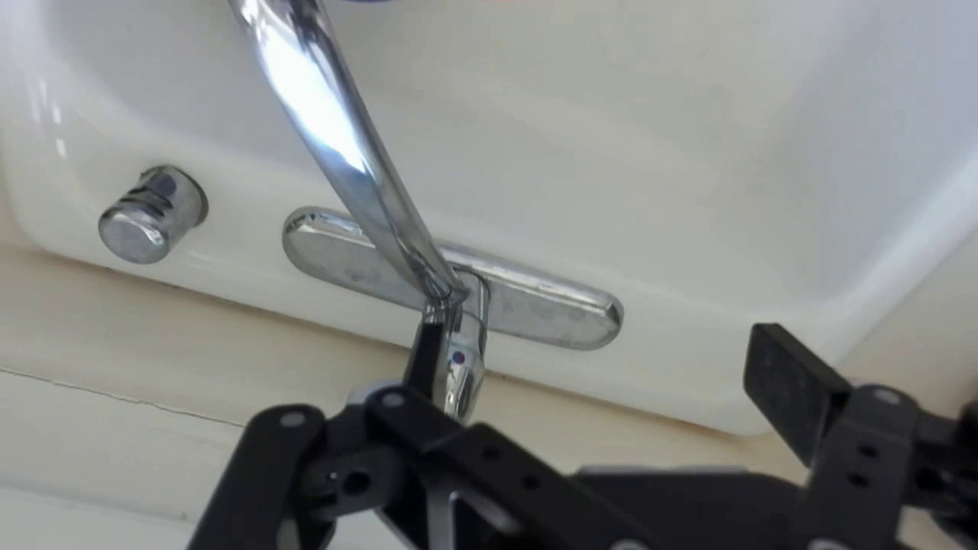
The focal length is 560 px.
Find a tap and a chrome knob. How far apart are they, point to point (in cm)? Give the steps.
Tap: at (286, 25), depth ≈ 18.0 cm
Chrome knob: at (144, 224), depth ≈ 34.1 cm
Difference across the image ≈ 15.3 cm
Depth difference = 34.1 - 18.0 = 16.1 cm
Distance = √(difference across the image² + depth difference²) = √(15.3² + 16.1²) = 22.2 cm
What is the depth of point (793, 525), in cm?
7.5
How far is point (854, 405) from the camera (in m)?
0.113
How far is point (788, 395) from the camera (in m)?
0.138
